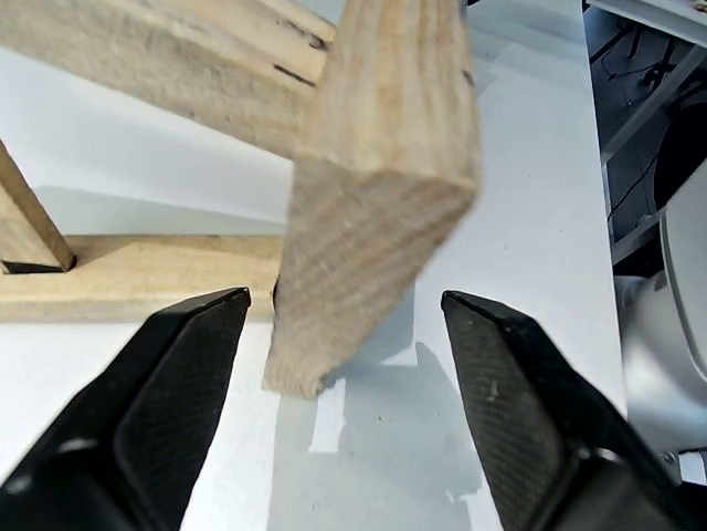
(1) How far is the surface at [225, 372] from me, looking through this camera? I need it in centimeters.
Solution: 8.8 centimeters
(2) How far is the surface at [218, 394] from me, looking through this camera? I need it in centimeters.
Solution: 8.3 centimeters
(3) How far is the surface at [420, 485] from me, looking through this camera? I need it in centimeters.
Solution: 15.1 centimeters
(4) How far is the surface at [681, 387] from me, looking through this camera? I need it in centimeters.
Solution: 20.1 centimeters
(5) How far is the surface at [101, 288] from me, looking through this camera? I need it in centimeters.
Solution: 14.6 centimeters
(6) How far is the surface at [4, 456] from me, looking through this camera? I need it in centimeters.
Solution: 12.7 centimeters
